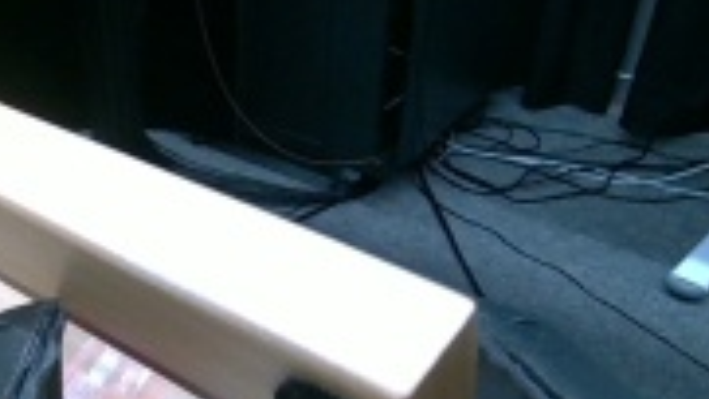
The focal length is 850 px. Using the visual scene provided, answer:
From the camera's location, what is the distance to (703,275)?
165.8 cm

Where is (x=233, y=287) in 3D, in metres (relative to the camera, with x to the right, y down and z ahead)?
(-0.011, 0.008, 0.076)

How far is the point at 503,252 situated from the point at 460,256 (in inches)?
3.35

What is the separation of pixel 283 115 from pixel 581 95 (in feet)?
2.833

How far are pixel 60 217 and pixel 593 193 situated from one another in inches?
76.17

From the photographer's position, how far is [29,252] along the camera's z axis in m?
0.091

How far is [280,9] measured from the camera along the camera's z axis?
157.1cm

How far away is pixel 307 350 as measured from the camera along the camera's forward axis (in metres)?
0.072

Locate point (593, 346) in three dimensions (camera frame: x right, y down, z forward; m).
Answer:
(0.394, 0.252, 1.528)

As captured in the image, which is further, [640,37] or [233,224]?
[640,37]

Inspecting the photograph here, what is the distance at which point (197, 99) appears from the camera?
1698 mm

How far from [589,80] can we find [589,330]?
2.728 ft

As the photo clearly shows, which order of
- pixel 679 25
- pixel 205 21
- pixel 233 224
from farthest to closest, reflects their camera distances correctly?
pixel 679 25, pixel 205 21, pixel 233 224

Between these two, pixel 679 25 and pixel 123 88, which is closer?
pixel 123 88

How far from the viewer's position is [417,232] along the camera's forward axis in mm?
1773

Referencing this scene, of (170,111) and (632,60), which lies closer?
(170,111)

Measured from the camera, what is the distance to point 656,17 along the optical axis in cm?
203.1

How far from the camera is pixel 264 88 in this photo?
1.666 meters

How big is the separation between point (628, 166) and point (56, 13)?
1.271 m

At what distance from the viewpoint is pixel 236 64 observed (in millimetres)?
1634

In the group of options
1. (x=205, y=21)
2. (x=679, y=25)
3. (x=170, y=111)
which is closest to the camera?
(x=205, y=21)

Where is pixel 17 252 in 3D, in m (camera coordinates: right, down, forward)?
(-0.039, 0.006, 0.093)

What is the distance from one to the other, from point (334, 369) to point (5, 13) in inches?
57.93
